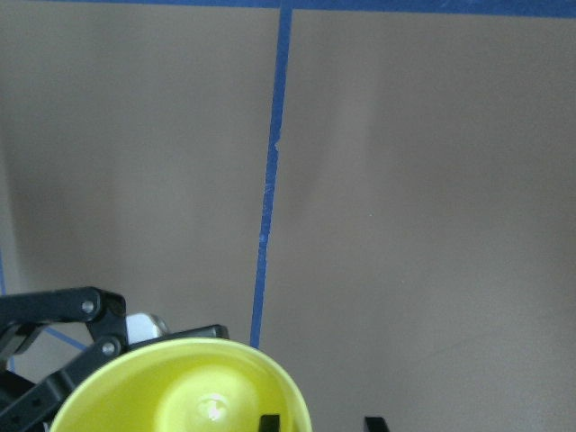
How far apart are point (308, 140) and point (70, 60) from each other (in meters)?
0.265

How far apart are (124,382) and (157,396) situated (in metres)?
0.021

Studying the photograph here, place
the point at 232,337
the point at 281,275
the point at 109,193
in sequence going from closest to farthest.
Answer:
the point at 281,275 < the point at 232,337 < the point at 109,193

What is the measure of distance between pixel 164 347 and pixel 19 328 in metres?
0.073

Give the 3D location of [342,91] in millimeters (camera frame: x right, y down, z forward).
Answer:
(39, -88, 298)

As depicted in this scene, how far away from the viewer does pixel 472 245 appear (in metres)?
0.284

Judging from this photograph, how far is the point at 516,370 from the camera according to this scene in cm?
29.2

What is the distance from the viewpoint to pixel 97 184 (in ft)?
1.428

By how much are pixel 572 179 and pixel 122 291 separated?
0.425 m

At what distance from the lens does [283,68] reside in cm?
31.3

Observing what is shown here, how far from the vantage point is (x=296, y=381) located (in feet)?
1.254

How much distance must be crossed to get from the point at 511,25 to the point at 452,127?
0.216 feet

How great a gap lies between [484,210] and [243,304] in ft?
0.732

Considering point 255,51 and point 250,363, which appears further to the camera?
point 255,51

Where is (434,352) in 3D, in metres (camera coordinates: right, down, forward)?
(0.111, 0.105, 0.315)

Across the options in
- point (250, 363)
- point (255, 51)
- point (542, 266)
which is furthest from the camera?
point (255, 51)

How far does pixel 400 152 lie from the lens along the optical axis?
0.952ft

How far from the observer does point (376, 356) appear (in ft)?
1.111

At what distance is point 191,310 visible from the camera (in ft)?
1.375

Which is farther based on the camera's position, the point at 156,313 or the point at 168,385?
the point at 156,313

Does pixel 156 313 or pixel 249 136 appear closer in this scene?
pixel 249 136

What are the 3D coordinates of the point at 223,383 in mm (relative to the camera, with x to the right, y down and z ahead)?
(-26, 68, 167)

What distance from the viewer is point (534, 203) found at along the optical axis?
262 millimetres
